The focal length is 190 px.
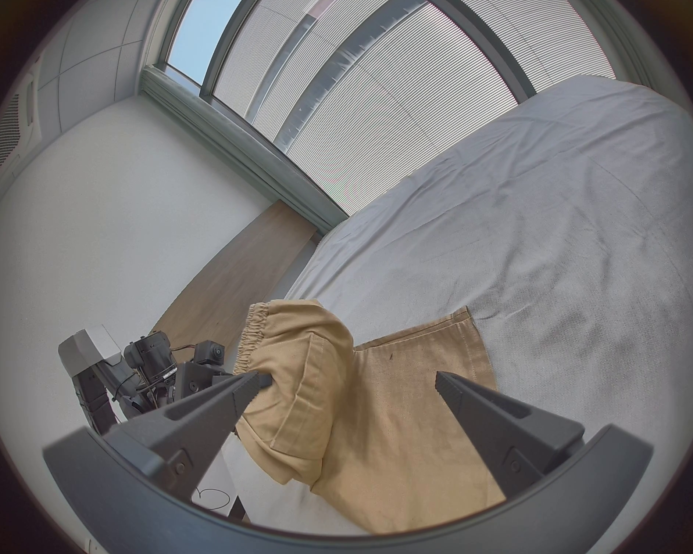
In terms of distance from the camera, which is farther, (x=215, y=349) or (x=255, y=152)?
(x=255, y=152)

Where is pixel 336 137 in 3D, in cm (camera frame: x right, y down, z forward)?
(-6.5, -88.1, 104.2)

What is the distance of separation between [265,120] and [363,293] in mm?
1450

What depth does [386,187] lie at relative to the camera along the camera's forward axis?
3.881 ft

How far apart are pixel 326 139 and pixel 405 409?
1.381 meters

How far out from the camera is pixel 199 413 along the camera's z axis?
42 millimetres

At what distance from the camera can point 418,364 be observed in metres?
0.236

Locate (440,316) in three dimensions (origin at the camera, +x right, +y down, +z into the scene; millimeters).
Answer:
(138, 57, 260)

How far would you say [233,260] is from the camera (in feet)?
3.352

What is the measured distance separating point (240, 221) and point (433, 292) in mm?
1318

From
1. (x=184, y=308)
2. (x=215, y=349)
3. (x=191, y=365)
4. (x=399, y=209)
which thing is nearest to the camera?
(x=191, y=365)

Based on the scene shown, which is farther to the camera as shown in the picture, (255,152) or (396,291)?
(255,152)

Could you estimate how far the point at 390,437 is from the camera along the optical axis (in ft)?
0.622

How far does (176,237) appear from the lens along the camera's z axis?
0.878 metres

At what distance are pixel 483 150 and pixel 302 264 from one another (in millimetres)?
1193

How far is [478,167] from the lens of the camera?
435mm

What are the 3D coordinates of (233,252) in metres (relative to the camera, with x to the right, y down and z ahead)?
(-0.678, -0.150, 1.040)

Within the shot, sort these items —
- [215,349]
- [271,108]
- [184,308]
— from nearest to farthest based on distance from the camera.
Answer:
[215,349]
[184,308]
[271,108]

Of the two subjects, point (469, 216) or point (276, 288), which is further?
point (276, 288)

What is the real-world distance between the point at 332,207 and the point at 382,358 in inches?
48.60

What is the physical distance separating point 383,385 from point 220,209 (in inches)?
55.35

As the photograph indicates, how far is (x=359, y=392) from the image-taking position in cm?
27.6

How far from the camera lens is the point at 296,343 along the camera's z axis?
0.612 ft
